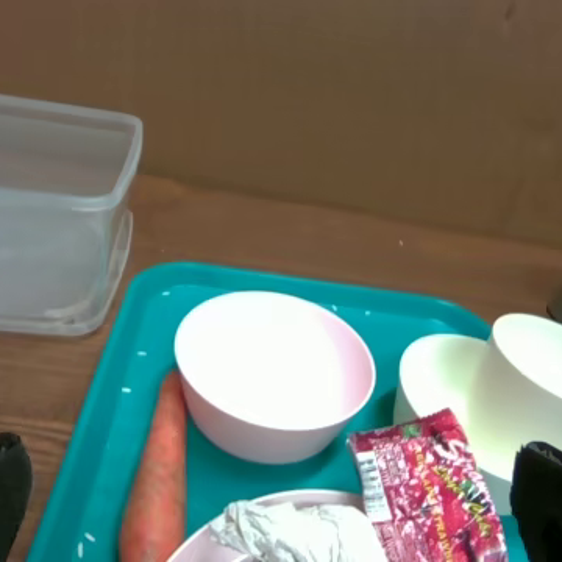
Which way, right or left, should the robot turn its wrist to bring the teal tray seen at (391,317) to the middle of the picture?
right

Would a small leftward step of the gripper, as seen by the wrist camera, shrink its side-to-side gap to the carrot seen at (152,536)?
yes

